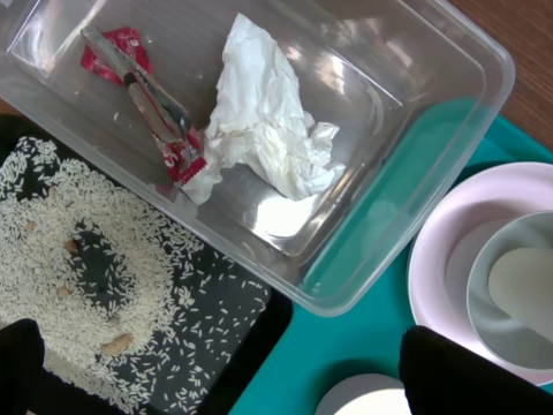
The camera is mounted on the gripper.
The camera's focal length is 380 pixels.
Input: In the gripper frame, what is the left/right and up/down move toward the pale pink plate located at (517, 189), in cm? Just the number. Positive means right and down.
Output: (25.0, 5.1)
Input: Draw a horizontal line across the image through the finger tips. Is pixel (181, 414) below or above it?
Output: below
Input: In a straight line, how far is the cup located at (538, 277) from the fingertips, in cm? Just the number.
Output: 27.9
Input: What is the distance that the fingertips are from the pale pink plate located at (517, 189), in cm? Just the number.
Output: 33.6
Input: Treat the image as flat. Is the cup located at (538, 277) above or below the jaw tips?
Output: above
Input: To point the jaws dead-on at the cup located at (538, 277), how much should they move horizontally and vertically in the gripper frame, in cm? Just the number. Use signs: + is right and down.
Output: (22.3, 8.6)
